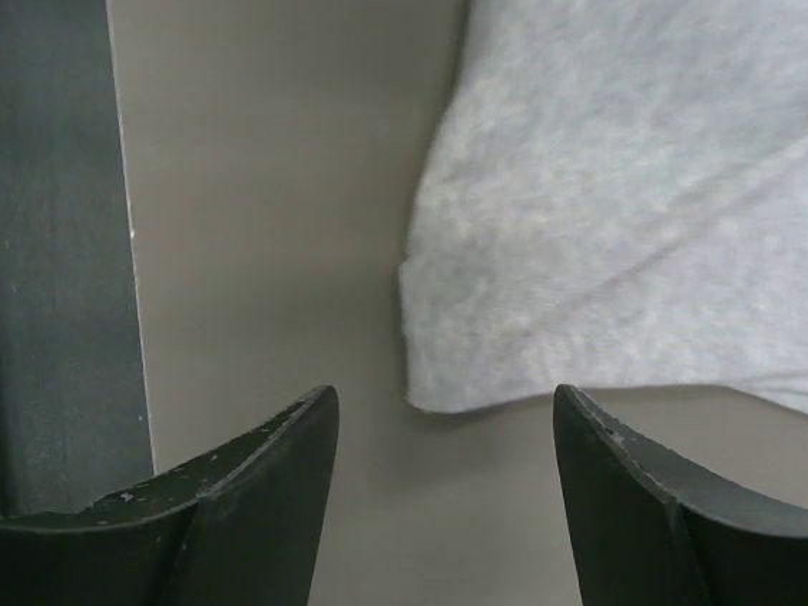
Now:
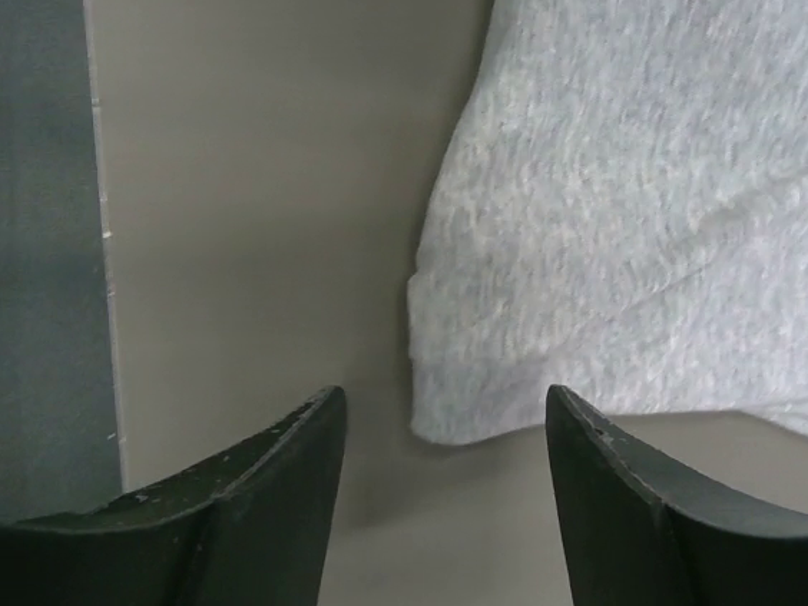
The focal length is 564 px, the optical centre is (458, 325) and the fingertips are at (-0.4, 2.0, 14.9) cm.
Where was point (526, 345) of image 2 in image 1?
[509, 321]
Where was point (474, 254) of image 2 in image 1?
[458, 239]
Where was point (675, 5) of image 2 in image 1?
[634, 11]
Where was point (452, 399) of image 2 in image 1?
[443, 371]
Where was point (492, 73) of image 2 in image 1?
[468, 80]
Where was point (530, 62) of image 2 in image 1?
[502, 69]
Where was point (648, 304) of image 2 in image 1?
[623, 282]
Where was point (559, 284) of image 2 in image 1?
[537, 263]
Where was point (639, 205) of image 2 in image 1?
[607, 192]
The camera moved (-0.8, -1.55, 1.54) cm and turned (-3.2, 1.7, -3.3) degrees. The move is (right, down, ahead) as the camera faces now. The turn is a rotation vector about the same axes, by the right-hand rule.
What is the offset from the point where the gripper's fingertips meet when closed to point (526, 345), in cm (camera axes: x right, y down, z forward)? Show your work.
In image 1: (509, 321)
Lens distortion: small
Corrected for the turn = (509, 321) rotated by (3.2, -1.7, 3.3) degrees = (493, 292)
Parallax in y = 292 − 345 = -53 px
Pixels from centre = 292 − 325 = -33 px
Depth = (focal length × move down − pixels from centre × move ahead) / parallax = (564 × (-1.55) − (-33) × 1.54) / (-53) = (-874.2 − (-50.82)) / (-53) = -823.38 / (-53) = 15.5 cm
Right of the camera = (x − centre x) × depth / focal length = (526 − 458) × 15.5 / 564 = 1.9 cm
Down from the camera = (y − centre y) × depth / focal length = (345 − 325) × 15.5 / 564 = 0.5 cm
From the fingertips = (right, down, depth) − fingertips = (1.9, 0.5, 15.5) − (-0.4, 2.0, 14.9) = (2.3, -1.5, 0.6) cm
Between the fingers? maybe
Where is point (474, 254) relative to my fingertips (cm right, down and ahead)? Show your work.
In image 1: (458, 239)
Lens distortion: small
Corrected for the turn = (458, 239) rotated by (3.2, -1.7, 3.3) degrees = (447, 206)
Parallax in y = 206 − 254 = -48 px
Pixels from centre = 206 − 325 = -119 px
Depth = (focal length × move down − pixels from centre × move ahead) / parallax = (564 × (-1.55) − (-119) × 1.54) / (-48) = (-874.2 − (-183.26)) / (-48) = -690.94 / (-48) = 14.4 cm
Right of the camera = (x − centre x) × depth / focal length = (474 − 458) × 14.4 / 564 = 0.4 cm
Down from the camera = (y − centre y) × depth / focal length = (254 − 325) × 14.4 / 564 = -1.8 cm
From the fingertips = (right, down, depth) − fingertips = (0.4, -1.8, 14.4) − (-0.4, 2.0, 14.9) = (0.8, -3.8, -0.5) cm
Between the fingers? no
